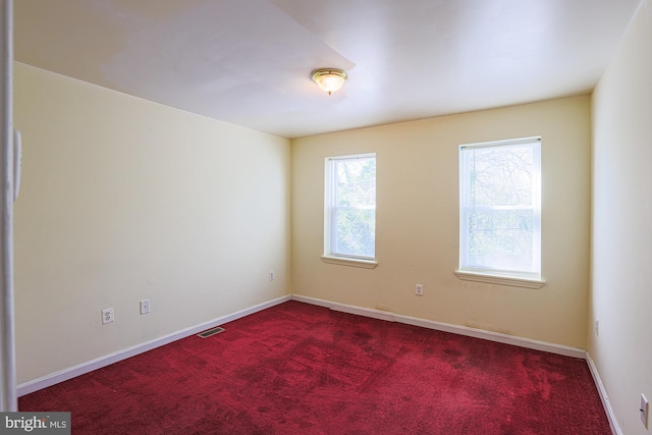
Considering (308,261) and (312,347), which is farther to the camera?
(308,261)

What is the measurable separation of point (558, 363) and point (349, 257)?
7.82ft

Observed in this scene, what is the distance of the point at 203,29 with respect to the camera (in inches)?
74.3

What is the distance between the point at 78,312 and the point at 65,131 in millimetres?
1394

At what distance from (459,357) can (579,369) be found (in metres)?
0.91

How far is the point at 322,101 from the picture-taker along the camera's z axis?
3.12 m

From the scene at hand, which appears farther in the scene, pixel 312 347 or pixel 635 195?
pixel 312 347

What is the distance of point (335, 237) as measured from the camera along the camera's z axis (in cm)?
457

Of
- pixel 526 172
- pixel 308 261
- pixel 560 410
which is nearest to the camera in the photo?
pixel 560 410

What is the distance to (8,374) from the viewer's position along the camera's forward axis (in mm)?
377

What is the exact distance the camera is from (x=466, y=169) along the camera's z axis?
3.56 m

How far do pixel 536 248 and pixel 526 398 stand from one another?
56.4 inches

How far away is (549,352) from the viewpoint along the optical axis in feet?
10.1

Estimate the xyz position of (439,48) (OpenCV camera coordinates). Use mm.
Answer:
(699, -1040, 2088)

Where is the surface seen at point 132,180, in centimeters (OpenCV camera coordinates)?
(-171, -32, 301)

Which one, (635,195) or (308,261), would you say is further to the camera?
(308,261)

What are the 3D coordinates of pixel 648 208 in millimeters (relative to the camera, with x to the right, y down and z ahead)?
(1473, -42, 1551)

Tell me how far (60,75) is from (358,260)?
3.34 m

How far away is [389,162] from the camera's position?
397 centimetres

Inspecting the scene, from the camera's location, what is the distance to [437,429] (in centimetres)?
204

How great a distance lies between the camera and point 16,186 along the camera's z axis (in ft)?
1.36

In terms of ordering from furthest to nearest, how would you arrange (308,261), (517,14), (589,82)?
(308,261) → (589,82) → (517,14)

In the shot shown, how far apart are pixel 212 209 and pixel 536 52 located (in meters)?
3.17
